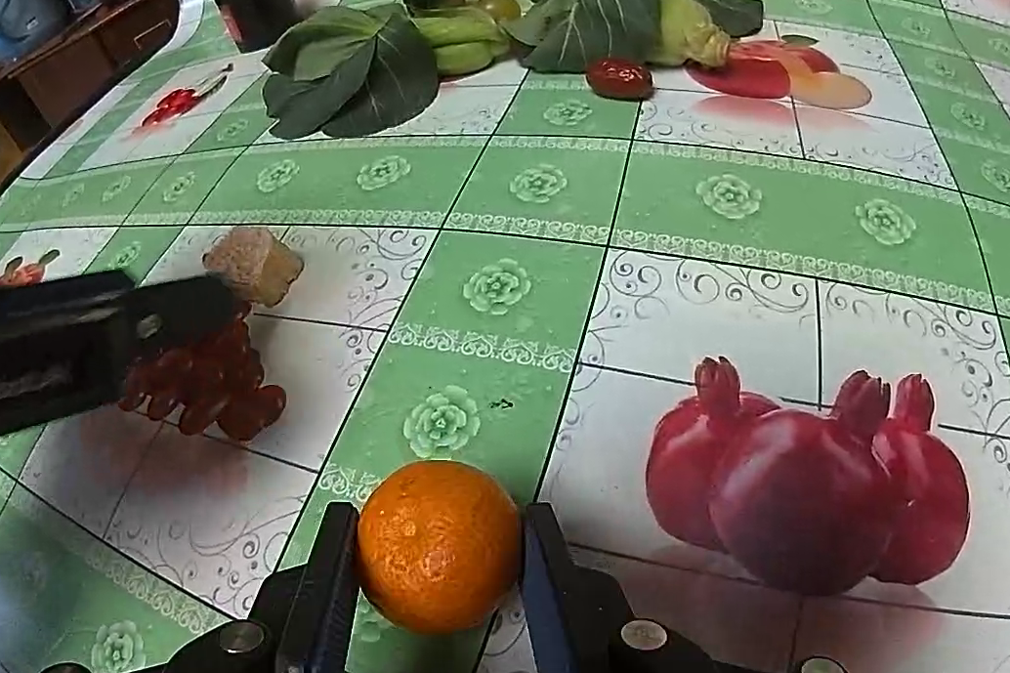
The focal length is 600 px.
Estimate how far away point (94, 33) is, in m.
1.14
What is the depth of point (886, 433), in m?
0.12
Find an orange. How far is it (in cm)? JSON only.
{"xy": [436, 528], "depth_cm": 10.3}
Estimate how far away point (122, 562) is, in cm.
16.4
